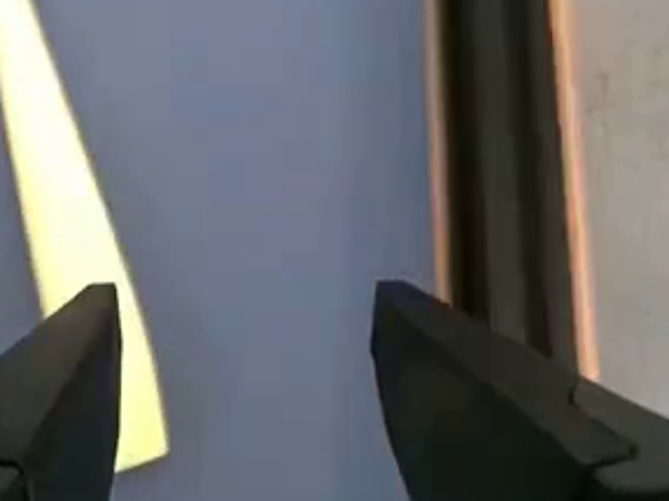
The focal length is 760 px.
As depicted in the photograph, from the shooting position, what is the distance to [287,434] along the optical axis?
16.9 cm

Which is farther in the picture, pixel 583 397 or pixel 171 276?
pixel 171 276

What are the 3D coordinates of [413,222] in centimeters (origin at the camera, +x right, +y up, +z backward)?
(1.8, 0.7, -18.7)

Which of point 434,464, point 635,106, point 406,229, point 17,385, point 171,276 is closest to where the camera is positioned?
point 17,385

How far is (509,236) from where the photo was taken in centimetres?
18.2

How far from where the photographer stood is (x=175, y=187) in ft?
0.556

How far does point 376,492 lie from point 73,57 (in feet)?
0.390

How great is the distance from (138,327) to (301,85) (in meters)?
0.071

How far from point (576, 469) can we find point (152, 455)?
0.103 meters

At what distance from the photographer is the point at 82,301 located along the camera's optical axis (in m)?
0.093

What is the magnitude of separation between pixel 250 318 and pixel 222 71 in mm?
59

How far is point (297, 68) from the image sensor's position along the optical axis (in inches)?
7.25

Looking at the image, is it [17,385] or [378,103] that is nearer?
[17,385]

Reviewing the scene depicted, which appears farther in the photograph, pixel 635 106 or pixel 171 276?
pixel 635 106

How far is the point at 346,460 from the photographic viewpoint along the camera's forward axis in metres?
0.172

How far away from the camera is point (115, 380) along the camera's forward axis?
92mm

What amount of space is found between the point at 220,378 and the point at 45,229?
50mm

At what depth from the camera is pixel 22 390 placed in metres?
0.069

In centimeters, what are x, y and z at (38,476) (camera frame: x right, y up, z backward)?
(-2.5, -1.9, -6.1)

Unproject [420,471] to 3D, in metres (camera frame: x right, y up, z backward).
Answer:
(0.009, -0.026, -0.095)

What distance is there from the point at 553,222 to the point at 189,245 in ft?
0.265

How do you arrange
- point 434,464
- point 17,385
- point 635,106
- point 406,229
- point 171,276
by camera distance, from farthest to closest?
point 635,106 → point 406,229 → point 171,276 → point 434,464 → point 17,385

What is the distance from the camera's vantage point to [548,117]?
0.610 feet
